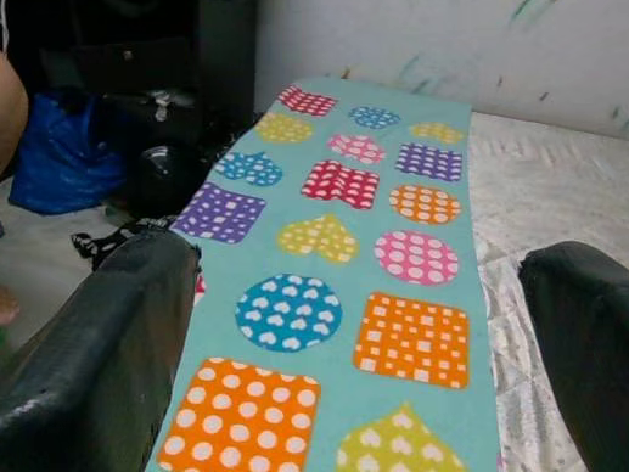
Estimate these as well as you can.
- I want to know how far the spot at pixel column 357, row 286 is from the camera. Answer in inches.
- About 27.8 in from the camera.
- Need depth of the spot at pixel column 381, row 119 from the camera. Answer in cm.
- Roughly 120.7 cm.
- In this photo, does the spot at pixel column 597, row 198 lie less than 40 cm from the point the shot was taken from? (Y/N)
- N.
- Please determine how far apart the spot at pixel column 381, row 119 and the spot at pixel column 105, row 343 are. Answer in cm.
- It comes to 119.8 cm.
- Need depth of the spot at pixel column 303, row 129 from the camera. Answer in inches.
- Estimated at 43.6 in.
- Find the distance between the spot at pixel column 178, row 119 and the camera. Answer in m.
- Approximately 1.228 m.
